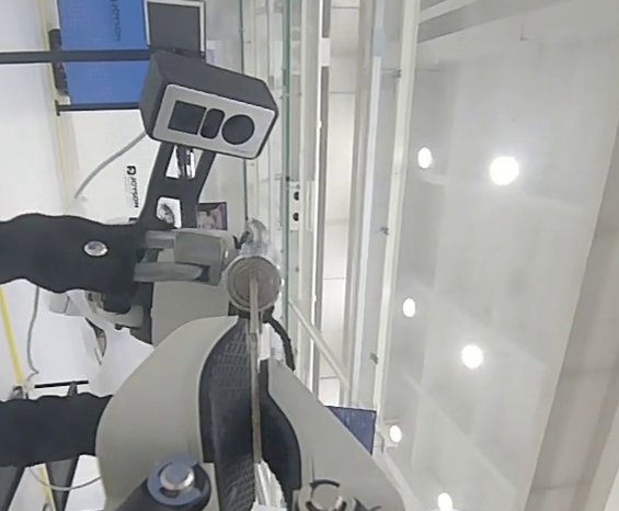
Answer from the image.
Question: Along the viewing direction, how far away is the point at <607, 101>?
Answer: It's 4.28 metres away.

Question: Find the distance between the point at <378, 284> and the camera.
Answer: Roughly 5.47 metres.

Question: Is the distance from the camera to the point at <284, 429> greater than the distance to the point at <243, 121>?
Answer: No.

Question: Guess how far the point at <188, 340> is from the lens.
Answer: About 0.10 metres from the camera.

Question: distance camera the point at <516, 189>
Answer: 4.81 metres, roughly.

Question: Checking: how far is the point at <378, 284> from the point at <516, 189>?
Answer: About 1.50 metres apart.

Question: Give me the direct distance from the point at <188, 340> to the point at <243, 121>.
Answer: roughly 0.21 metres

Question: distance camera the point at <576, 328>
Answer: It's 4.45 metres away.

